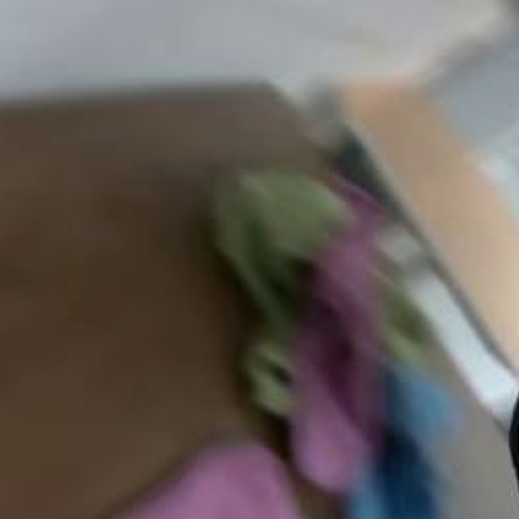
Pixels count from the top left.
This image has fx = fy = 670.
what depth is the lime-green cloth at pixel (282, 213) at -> ~59.1 cm.
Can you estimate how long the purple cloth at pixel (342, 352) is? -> ~26.7 cm.
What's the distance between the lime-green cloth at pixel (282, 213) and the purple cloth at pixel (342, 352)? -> ~12.7 cm.
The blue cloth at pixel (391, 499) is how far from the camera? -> ~52.9 cm.
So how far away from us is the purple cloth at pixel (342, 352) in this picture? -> ~54.7 cm.
